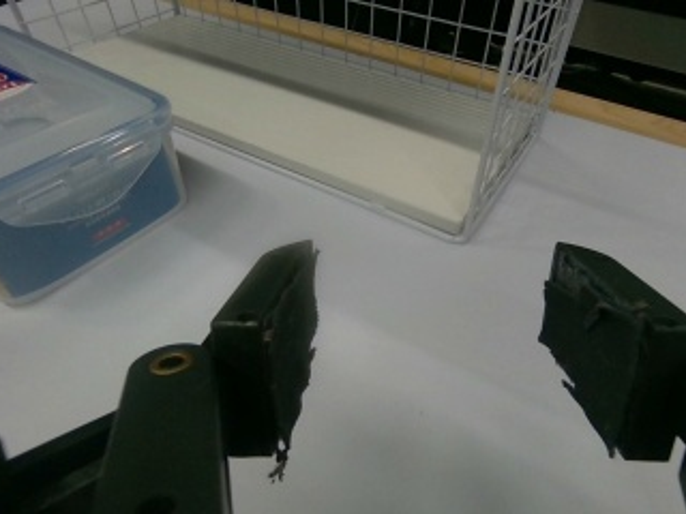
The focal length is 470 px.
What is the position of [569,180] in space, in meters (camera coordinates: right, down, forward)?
(0.164, -0.055, 0.324)

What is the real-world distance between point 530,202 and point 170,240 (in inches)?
9.09

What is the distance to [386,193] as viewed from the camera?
0.972 ft

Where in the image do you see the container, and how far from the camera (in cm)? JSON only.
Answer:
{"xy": [41, 129], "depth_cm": 23.8}

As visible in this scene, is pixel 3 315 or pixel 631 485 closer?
pixel 631 485

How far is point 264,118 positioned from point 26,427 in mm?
247

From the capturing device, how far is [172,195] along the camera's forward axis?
0.943 ft

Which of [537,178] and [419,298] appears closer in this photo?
[419,298]

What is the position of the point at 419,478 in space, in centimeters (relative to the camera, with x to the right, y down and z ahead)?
(3.1, 8.9, 18.4)

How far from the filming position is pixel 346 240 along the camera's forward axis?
28.1cm

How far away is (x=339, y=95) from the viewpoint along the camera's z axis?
15.39 inches

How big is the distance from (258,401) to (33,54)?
0.316m

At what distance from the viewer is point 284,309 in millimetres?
78

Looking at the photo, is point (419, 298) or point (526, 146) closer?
point (419, 298)

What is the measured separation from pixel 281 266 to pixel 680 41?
1.781 meters

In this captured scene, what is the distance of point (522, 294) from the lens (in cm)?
25.0

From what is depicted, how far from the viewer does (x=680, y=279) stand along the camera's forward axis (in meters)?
0.256

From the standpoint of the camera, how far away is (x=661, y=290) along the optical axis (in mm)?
251
